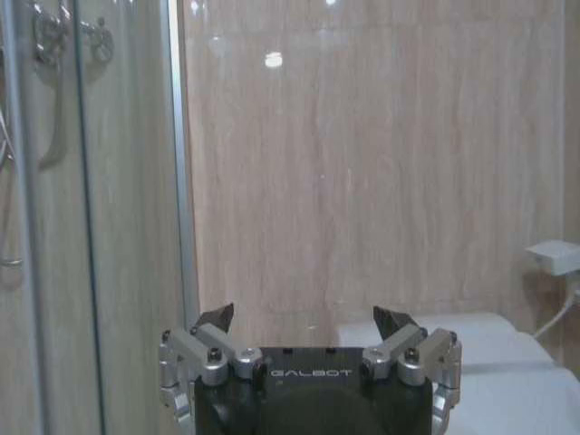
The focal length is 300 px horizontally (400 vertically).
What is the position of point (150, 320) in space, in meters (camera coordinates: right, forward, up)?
(-0.332, 0.679, -0.167)

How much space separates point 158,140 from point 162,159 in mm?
39

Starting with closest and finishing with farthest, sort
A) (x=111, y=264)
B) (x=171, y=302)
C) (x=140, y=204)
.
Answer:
(x=111, y=264), (x=140, y=204), (x=171, y=302)

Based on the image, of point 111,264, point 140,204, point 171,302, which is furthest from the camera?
point 171,302

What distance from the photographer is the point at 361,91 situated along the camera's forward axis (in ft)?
2.717

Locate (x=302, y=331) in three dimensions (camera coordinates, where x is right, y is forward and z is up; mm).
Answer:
(23, 845, -231)

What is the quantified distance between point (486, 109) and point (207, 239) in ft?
2.758

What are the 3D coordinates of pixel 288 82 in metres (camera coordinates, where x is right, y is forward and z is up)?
(-0.016, 0.835, 0.301)

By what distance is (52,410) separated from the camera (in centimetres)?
41.9

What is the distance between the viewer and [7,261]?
830 millimetres

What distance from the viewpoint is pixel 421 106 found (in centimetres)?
82.7

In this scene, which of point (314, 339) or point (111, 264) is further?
point (314, 339)

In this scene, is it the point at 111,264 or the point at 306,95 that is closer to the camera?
the point at 111,264

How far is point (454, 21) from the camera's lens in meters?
0.837

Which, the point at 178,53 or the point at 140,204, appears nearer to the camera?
the point at 140,204

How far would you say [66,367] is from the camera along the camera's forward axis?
43.7cm

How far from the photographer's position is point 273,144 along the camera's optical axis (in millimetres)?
834

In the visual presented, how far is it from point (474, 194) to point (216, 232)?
74.5cm

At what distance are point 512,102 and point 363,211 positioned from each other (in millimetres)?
485

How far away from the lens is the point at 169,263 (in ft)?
2.507

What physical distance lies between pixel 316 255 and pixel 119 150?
0.518 m

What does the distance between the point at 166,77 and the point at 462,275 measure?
92.2 centimetres

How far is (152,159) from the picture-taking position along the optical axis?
0.703 metres
